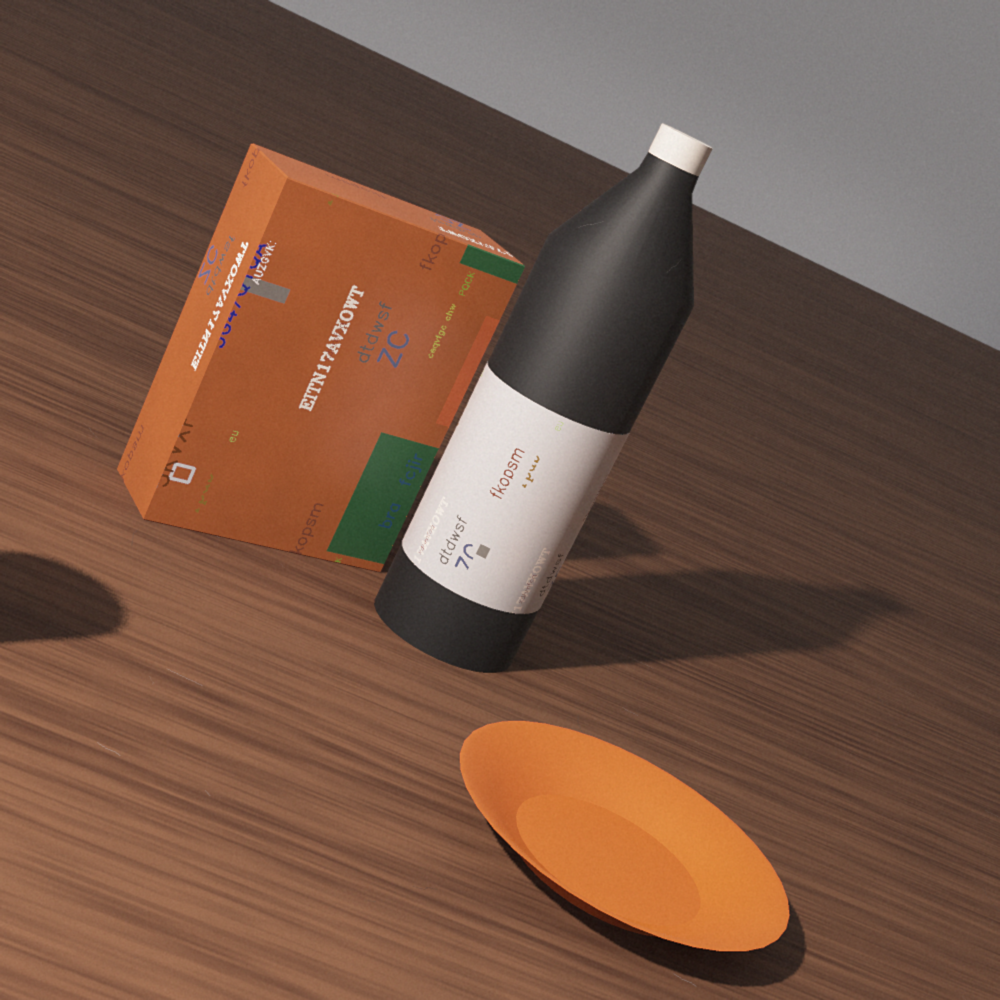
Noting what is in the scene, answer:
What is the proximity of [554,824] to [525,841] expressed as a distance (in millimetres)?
32

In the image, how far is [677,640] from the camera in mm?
1104

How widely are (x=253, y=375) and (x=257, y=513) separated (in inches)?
3.40

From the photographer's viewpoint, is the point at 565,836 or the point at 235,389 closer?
the point at 565,836

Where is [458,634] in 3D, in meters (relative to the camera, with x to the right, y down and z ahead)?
(-0.023, 0.074, 0.886)

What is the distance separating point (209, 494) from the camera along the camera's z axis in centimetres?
89.4

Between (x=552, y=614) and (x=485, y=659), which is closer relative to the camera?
(x=485, y=659)

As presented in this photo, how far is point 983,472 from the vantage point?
2.503m

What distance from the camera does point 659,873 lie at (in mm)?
766

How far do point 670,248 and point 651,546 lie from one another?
483mm

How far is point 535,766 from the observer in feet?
2.612

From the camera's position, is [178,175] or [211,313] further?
[178,175]

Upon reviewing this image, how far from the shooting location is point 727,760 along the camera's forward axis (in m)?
0.946

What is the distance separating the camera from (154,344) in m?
1.185

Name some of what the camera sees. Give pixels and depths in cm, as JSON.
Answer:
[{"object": "plate", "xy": [623, 837], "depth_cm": 78.4}]

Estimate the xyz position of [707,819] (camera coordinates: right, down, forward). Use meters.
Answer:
(0.105, 0.162, 0.812)

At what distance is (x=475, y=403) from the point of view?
2.874ft

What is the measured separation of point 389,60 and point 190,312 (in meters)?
4.073
